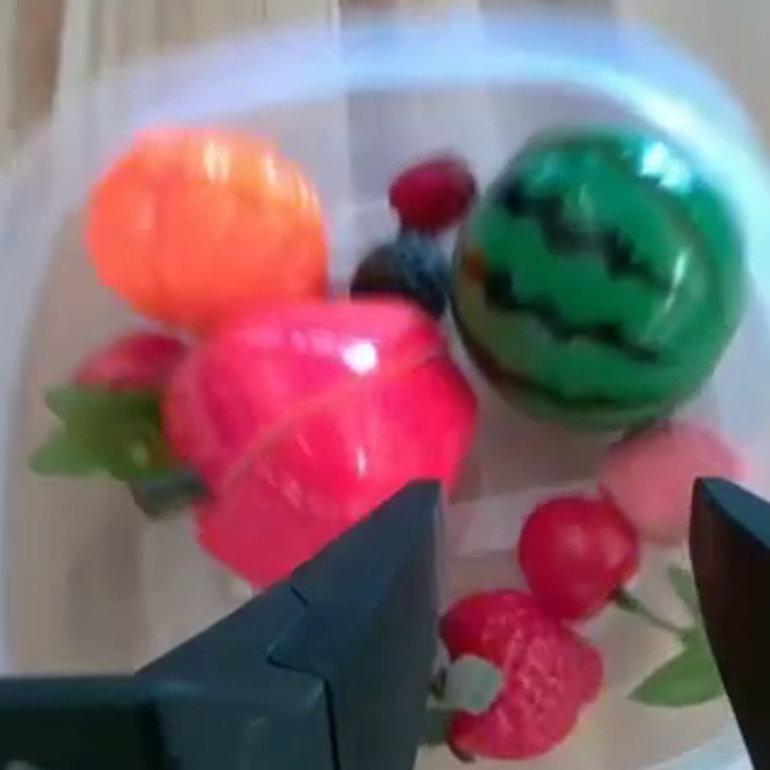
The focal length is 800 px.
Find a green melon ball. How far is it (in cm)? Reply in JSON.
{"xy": [597, 277], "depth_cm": 13.9}
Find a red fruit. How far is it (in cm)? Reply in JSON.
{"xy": [316, 424], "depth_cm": 13.8}
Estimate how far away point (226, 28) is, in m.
0.24
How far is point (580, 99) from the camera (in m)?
0.23
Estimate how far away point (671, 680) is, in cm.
17.5
